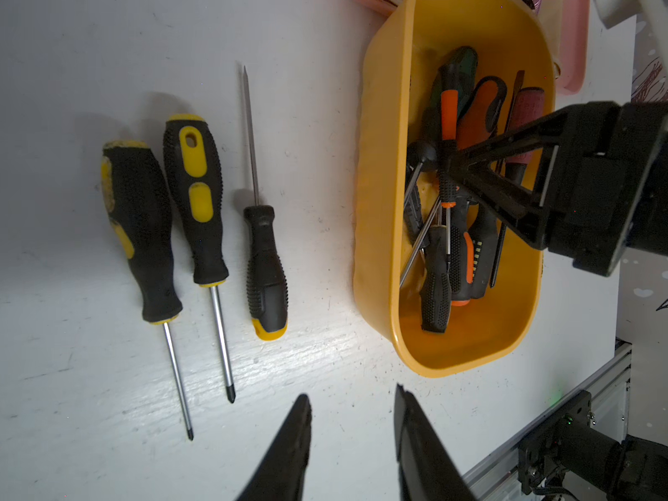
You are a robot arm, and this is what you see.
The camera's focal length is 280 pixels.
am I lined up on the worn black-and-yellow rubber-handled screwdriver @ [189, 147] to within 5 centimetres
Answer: Nope
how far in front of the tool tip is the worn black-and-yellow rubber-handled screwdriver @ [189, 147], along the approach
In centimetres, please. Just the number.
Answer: 8.0
